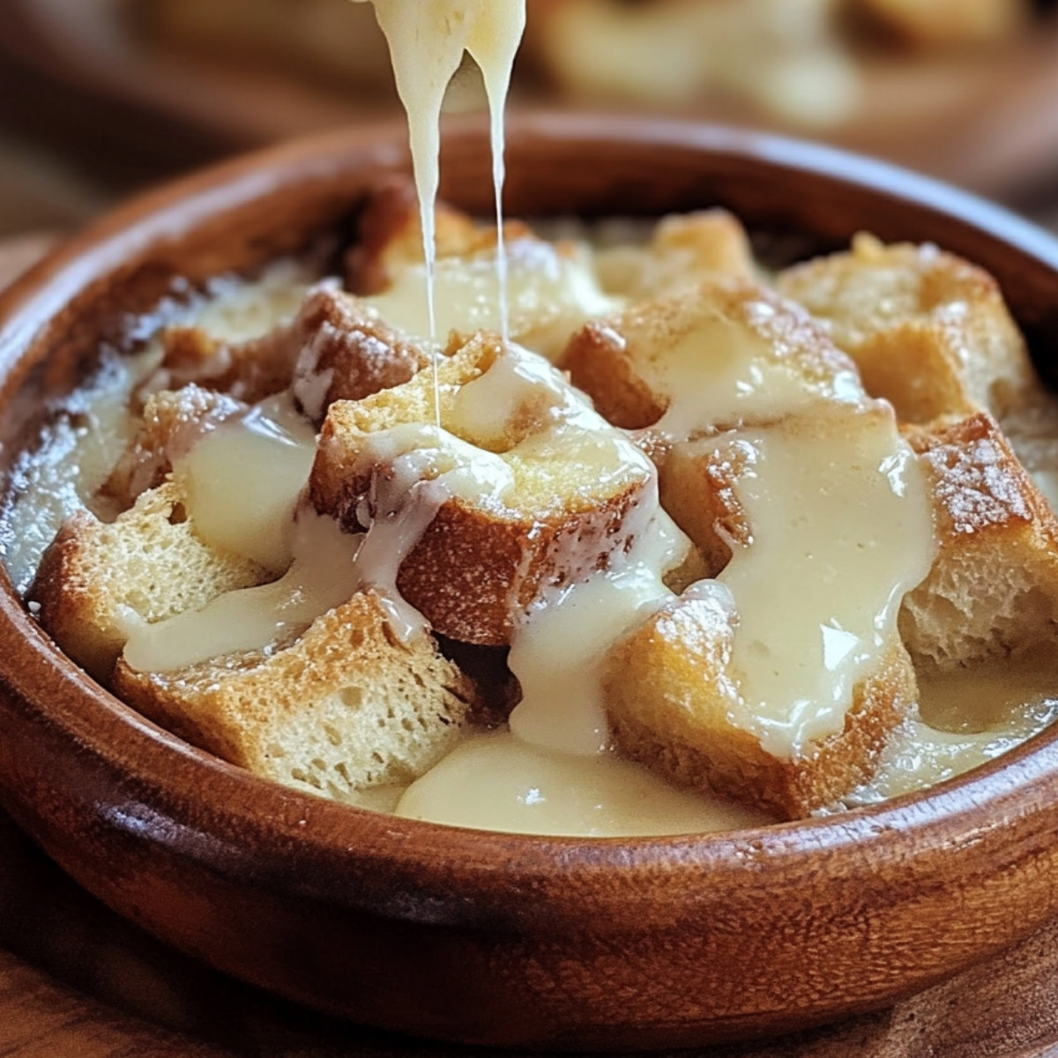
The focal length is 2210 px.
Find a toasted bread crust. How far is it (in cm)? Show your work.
Pixel: (317, 704)
Opposite edges: (123, 697), (470, 704)
Apparent size = √((470 − 123)² + (704 − 697)²) = 347 px
Physical size ≈ 5.0 cm
Depth = focal length × physical size / apparent size = 2210 × 5.0 / 347 = 31.8 cm
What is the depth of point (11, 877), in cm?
33.5
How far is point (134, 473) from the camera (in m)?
0.366
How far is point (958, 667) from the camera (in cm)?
34.2
